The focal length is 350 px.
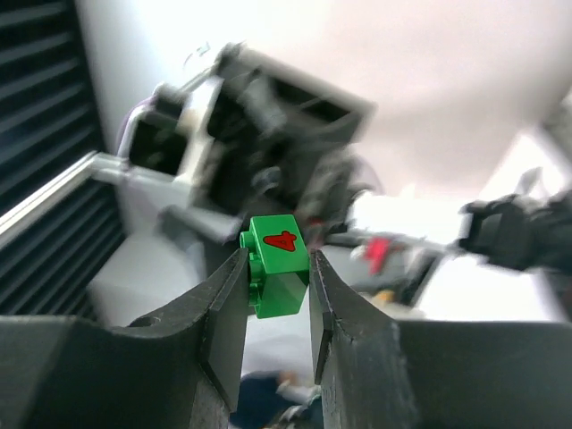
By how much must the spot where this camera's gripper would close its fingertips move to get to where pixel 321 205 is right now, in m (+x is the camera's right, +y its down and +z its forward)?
(0.024, -0.024, 0.077)

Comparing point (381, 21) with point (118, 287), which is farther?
point (118, 287)

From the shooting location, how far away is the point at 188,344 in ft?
0.203

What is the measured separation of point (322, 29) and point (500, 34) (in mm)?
287

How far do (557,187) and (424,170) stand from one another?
252 mm

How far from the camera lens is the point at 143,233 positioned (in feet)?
10.984

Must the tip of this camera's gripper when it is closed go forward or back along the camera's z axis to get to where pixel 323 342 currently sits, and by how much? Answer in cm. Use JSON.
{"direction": "back", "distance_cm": 7.0}

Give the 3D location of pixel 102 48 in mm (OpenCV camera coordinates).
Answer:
(-1120, -955, 2029)

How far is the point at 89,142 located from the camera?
248.4 centimetres

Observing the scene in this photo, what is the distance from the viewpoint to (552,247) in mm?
406

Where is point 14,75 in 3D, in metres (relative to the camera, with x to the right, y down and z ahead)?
(-1.482, -0.725, 1.843)

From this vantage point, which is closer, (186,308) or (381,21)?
(186,308)

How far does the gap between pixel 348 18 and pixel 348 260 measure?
1785mm

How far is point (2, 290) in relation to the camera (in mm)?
2336

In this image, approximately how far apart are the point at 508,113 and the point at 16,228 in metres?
0.935

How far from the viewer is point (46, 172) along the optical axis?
221.6 cm

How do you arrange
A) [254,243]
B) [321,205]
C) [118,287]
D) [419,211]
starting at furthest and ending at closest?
[118,287]
[419,211]
[321,205]
[254,243]

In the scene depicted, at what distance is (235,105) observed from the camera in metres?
0.224

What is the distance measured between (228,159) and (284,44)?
0.477 metres

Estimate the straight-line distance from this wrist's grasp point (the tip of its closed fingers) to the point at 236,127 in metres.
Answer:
0.112

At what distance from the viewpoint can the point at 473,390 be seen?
0.030 metres

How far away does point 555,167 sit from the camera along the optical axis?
522 mm

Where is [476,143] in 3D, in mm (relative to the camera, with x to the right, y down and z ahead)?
(351, -131, 668)

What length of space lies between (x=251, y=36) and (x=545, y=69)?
50.5 centimetres

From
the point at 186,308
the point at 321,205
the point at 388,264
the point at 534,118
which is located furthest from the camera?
the point at 388,264

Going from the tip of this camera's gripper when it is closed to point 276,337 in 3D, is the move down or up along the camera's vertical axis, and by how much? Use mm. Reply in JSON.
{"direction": "down", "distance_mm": 906}
